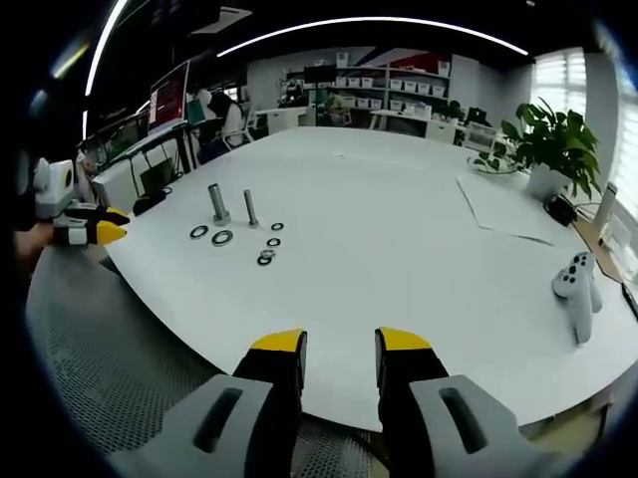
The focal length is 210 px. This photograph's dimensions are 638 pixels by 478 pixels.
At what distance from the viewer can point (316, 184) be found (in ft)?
1.388

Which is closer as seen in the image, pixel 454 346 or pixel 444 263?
pixel 454 346

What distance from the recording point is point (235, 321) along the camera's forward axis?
0.179 meters

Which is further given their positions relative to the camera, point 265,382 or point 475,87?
point 475,87

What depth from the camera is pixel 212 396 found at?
0.045 meters

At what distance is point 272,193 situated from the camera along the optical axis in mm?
397

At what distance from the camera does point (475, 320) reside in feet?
0.555

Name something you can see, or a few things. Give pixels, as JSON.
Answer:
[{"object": "plant", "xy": [548, 138]}]

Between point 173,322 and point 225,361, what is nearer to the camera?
point 225,361

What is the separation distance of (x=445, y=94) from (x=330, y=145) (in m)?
4.898

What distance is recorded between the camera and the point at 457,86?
3.267 m

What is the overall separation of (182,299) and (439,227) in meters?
0.371

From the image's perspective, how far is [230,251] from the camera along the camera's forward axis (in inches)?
10.28

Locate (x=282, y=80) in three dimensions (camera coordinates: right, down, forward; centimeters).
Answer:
(-142.3, -448.5, 465.5)

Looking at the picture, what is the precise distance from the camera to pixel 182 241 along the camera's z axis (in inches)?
11.03

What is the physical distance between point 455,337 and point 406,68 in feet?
18.574

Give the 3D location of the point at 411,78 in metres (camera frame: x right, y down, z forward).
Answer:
(1.873, -3.774, 3.670)

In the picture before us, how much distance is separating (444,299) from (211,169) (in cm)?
68.4
